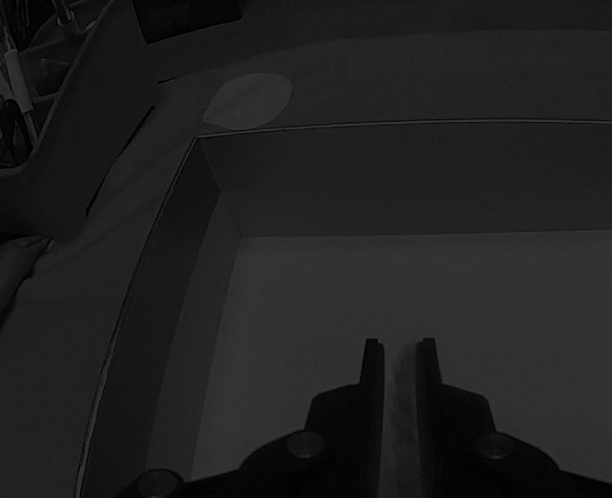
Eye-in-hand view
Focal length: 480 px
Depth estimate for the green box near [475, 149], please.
190 millimetres
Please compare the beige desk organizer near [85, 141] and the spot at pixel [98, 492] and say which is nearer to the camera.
the spot at pixel [98, 492]
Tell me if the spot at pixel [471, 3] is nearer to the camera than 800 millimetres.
no
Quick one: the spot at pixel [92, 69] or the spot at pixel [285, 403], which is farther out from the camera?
the spot at pixel [92, 69]
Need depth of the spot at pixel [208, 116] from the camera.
344 millimetres
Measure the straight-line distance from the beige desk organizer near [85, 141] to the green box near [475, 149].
250 millimetres
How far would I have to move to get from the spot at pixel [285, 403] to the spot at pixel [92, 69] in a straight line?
251 millimetres
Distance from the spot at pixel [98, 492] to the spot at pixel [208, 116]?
277 millimetres
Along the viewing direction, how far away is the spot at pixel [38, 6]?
308 millimetres
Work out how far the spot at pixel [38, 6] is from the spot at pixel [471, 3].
1346 millimetres
